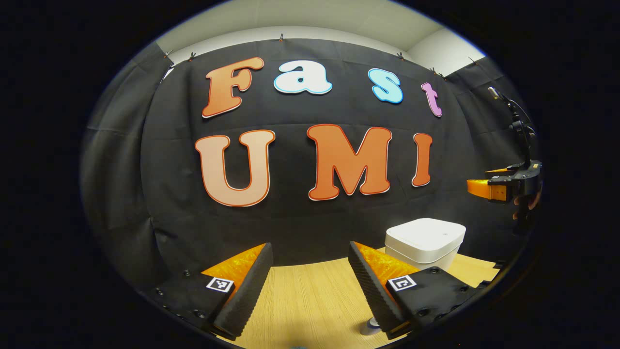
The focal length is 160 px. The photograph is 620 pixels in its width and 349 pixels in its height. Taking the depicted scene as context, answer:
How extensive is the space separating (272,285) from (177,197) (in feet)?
1.90

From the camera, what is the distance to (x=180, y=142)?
1.601ft

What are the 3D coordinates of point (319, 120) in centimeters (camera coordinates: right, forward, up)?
(3.6, 55.7, 24.8)

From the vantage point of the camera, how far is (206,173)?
1.731 ft

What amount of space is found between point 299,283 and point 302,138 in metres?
0.66

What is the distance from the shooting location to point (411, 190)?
2.118 ft

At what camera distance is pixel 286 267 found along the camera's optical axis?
0.61 m

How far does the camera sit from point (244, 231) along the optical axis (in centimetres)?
57.2

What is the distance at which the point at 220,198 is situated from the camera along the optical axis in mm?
545

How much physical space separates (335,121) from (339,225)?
0.48 meters

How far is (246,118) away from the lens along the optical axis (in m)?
0.52

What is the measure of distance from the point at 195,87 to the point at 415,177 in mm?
1185

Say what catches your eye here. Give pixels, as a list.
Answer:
- wooden table (310, 300)

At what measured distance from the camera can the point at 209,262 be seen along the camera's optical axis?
531 millimetres

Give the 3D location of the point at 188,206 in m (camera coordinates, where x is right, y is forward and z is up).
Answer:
(-0.530, 0.512, -0.139)
